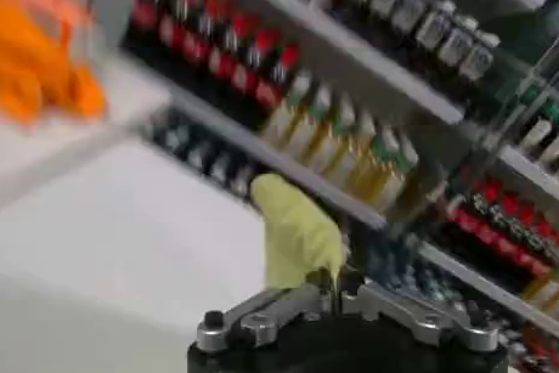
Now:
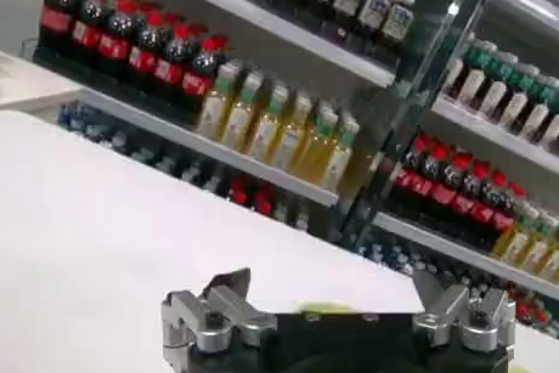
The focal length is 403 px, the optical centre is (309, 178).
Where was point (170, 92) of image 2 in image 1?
[242, 98]
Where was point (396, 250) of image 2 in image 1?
[428, 275]
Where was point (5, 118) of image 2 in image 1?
[125, 149]
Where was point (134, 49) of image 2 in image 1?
[214, 52]
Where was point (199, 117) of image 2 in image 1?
[266, 125]
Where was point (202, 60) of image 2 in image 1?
[279, 72]
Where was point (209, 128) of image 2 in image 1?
[274, 137]
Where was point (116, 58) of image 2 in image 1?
[197, 60]
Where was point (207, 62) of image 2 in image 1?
[283, 75]
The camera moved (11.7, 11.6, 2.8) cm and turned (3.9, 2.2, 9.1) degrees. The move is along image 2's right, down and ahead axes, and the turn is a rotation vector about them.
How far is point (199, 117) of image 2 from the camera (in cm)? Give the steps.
Same point in image 1: (266, 125)
Lens distortion: small
Corrected for the turn = (266, 125) rotated by (-3.9, -2.2, -9.1) degrees = (245, 161)
Shift in x = 245 - 199 = 46 px
Pixels from centre = 245 - 309 = -64 px
Depth = (focal length * move right - pixels from centre * move ahead) / shift = (403 * 11.7 - (-64) * 2.8) / 46 = (4715.1 - (-179.2)) / 46 = 4894.3 / 46 = 106.4 cm
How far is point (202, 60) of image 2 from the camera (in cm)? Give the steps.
Same point in image 1: (279, 72)
Lens distortion: small
Corrected for the turn = (279, 72) rotated by (-3.9, -2.2, -9.1) degrees = (250, 108)
Shift in x = 250 - 202 = 48 px
Pixels from centre = 250 - 309 = -59 px
Depth = (focal length * move right - pixels from centre * move ahead) / shift = (403 * 11.7 - (-59) * 2.8) / 48 = (4715.1 - (-165.2)) / 48 = 4880.3 / 48 = 101.7 cm
